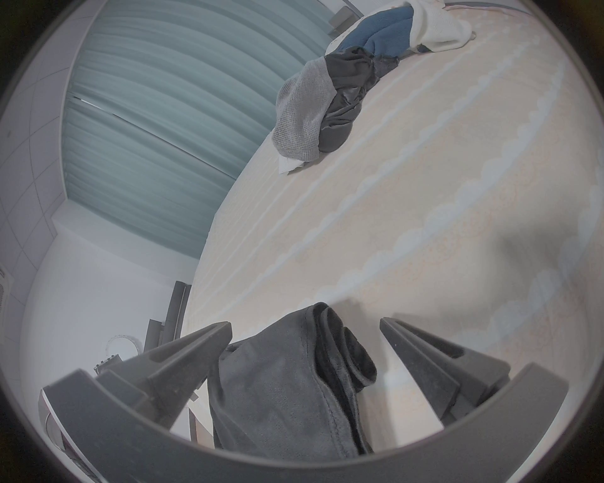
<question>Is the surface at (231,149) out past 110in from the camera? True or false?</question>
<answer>false</answer>
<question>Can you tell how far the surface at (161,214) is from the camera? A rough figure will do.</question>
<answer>about 166cm</answer>
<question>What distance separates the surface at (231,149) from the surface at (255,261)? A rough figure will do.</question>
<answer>about 145cm</answer>
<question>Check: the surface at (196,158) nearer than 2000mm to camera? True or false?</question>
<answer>true</answer>
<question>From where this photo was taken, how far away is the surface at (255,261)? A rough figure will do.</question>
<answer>about 29cm</answer>
